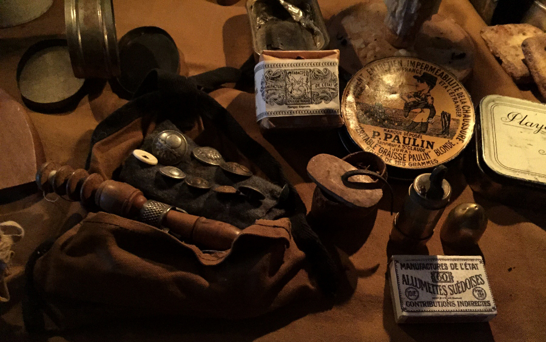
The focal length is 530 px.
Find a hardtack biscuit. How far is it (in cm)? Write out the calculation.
Position in the image: (510, 47)
Edge pixels: (502, 25), (523, 82)
Apparent size = √((523 − 502)² + (82 − 25)²) = 61 px
Actual size ≈ 4.7 cm
Depth = focal length × actual size ÷ apparent size = 530 × 4.7 ÷ 61 = 40.8 cm
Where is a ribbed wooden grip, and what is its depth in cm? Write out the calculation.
Position in the image: (130, 204)
Edge pixels: (37, 172), (232, 241)
Apparent size = √((232 − 37)² + (241 − 172)²) = 207 px
Actual size ≈ 10.9 cm
Depth = focal length × actual size ÷ apparent size = 530 × 10.9 ÷ 207 = 27.9 cm
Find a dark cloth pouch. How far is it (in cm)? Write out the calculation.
Position in the image: (156, 255)
Edge pixels: (28, 267), (299, 200)
Apparent size = √((299 − 28)² + (267 − 200)²) = 279 px
Actual size ≈ 14.4 cm
Depth = focal length × actual size ÷ apparent size = 530 × 14.4 ÷ 279 = 27.4 cm
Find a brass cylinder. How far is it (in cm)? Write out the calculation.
Position in the image: (420, 212)
Edge pixels: (403, 243), (442, 179)
Apparent size = √((442 − 403)² + (243 − 179)²) = 75 px
Actual size ≈ 4.0 cm
Depth = focal length × actual size ÷ apparent size = 530 × 4.0 ÷ 75 = 28.3 cm
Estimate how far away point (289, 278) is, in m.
0.286
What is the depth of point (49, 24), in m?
0.406
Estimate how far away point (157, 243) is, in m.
0.273
